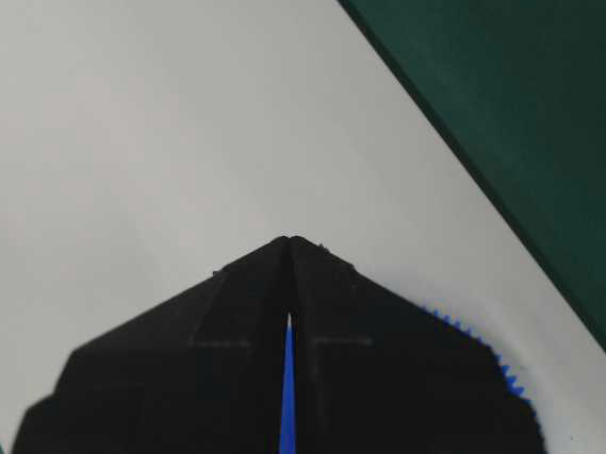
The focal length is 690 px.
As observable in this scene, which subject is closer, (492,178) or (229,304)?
(229,304)

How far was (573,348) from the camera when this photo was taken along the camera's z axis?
0.918ft

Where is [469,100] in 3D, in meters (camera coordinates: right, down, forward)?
(0.078, -0.059, 0.327)

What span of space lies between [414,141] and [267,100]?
7.1 cm

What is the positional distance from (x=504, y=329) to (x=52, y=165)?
21.4cm

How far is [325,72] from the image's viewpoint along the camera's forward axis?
0.330 meters

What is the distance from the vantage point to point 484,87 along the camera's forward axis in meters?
0.328

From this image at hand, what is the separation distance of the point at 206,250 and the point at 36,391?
0.091 meters

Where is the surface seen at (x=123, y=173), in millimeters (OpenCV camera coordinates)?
(-83, -24, 317)

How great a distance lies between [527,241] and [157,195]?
165 millimetres

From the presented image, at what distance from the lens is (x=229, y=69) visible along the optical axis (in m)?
0.334

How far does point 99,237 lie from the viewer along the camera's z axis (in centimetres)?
30.7

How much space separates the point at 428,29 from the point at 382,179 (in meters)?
0.086

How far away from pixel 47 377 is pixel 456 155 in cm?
20.3

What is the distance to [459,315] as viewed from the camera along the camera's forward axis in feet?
0.941

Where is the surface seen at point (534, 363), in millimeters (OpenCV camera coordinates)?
(93, 55, 279)

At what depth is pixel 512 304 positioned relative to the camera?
287mm

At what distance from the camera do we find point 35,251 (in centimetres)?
30.6

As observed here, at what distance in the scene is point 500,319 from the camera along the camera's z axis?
285 millimetres

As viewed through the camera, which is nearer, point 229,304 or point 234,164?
point 229,304
